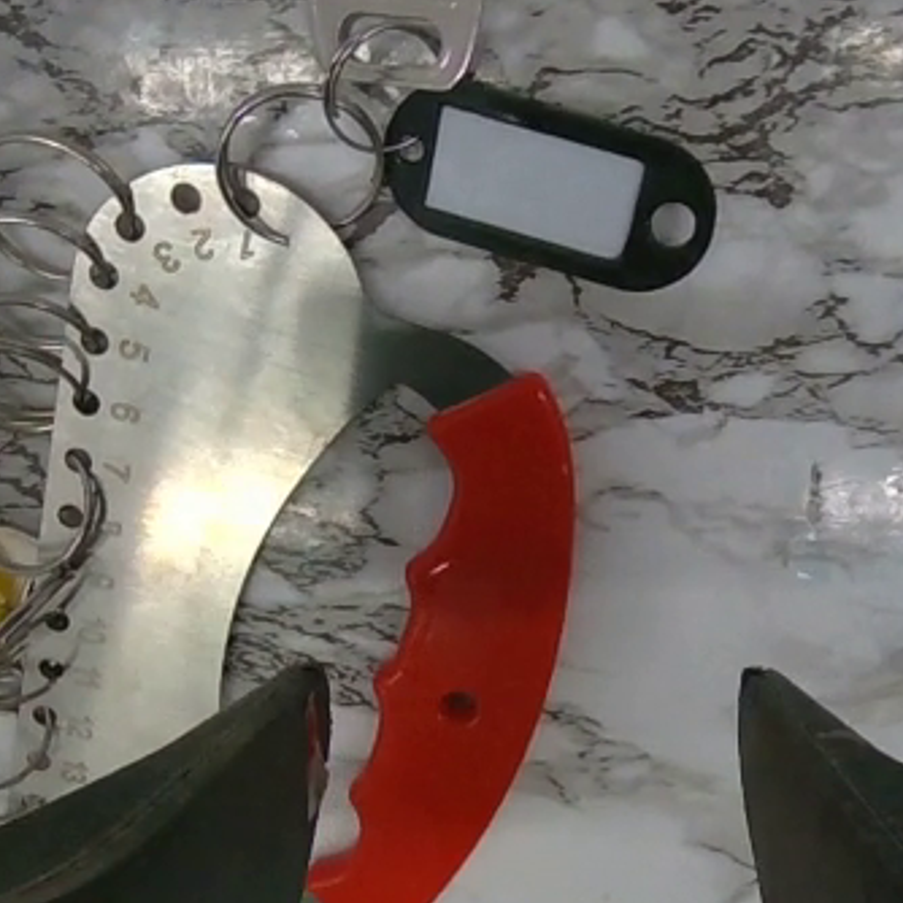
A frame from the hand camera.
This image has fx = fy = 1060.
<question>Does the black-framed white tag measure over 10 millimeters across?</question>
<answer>yep</answer>
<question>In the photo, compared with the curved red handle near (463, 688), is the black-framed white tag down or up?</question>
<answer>up</answer>
